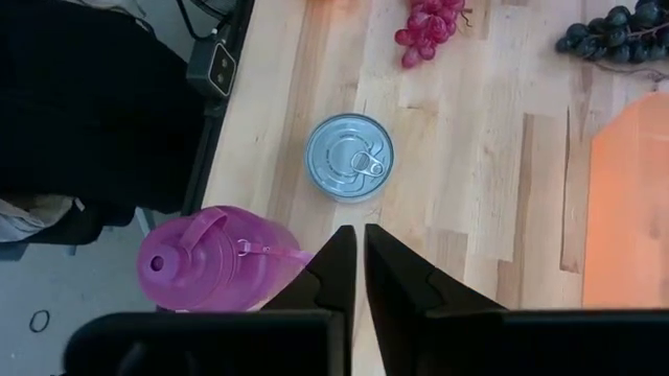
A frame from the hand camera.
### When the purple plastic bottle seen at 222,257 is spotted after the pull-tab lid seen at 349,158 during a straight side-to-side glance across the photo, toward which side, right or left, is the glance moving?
left

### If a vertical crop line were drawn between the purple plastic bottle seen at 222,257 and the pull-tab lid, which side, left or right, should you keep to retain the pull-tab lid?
right

